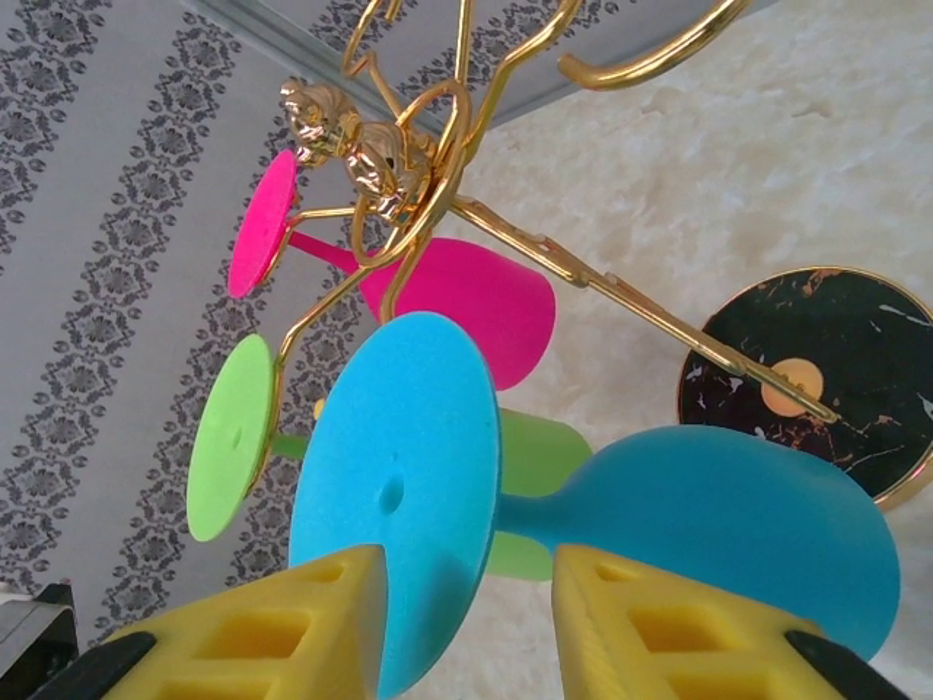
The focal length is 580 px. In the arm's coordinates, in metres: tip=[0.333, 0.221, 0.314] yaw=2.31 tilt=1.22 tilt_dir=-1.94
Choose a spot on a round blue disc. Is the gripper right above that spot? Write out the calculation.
Round blue disc: pixel (403, 460)
Where the gripper would land: (470, 572)
Offset right in the picture ~ -0.015 m
Offset up in the picture ~ 0.023 m
Picture right, in the arm's axes = (cos(yaw), sin(yaw)) = (cos(2.31), sin(2.31)) = (-0.674, 0.739)
Picture up, in the arm's axes = (-sin(yaw), cos(yaw)) = (-0.739, -0.674)
Move = offset right * picture right + offset up * picture up = -0.015 * (-0.674, 0.739) + 0.023 * (-0.739, -0.674) = (-0.007, -0.027) m
Target = tip + move = (0.333, 0.221) + (-0.007, -0.027) = (0.326, 0.194) m
Distance to move = sqrt((-0.007)**2 + (-0.027)**2) = 0.028 m
Lined up (within 0.02 m)? 0.028 >= 0.02, so no
